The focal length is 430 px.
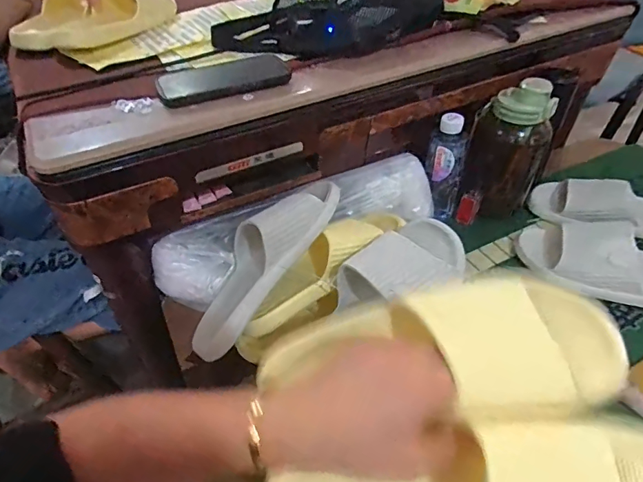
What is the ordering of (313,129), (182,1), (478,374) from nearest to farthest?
(478,374) < (313,129) < (182,1)

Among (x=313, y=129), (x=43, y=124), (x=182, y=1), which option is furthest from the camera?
(x=182, y=1)

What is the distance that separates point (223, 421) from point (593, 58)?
87.5cm

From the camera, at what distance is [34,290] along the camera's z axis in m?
0.624

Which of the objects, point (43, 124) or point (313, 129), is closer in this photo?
point (43, 124)

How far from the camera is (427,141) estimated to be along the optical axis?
69.3 centimetres

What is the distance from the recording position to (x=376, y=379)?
10.83 inches

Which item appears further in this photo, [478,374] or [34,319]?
[34,319]

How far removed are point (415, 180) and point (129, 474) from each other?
1.753 feet

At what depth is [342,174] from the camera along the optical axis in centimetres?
64.5

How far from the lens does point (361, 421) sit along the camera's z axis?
0.855 feet

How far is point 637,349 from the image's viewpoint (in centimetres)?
59.1

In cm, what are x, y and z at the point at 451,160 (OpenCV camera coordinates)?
(19.7, -12.4, 68.2)

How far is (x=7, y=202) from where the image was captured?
0.769m

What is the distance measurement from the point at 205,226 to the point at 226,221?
0.031 m

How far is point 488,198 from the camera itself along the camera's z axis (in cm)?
74.9

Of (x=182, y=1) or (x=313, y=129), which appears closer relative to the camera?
(x=313, y=129)

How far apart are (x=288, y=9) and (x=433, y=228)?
0.416m

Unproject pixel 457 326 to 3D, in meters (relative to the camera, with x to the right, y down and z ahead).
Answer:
(0.096, 0.061, 0.317)

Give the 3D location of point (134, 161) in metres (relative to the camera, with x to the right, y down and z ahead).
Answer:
(-0.211, -0.090, 0.469)

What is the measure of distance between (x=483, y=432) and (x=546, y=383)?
2.11 inches

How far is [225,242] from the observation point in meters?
0.635

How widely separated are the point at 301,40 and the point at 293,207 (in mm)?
265
